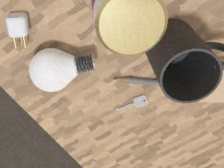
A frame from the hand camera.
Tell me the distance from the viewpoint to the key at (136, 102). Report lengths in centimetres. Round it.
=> 49
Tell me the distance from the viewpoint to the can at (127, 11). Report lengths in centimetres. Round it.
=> 30
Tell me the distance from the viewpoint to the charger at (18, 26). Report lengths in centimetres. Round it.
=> 38
